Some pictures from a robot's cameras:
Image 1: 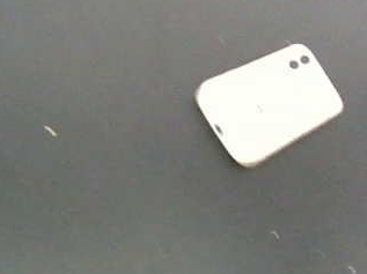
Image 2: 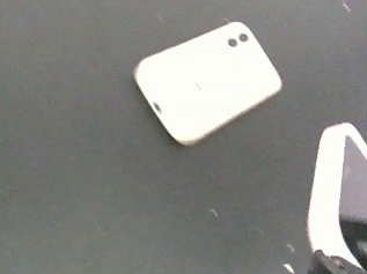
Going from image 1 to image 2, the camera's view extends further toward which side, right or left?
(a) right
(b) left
a
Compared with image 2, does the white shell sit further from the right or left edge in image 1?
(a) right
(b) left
b
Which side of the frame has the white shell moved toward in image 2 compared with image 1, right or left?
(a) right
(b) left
b
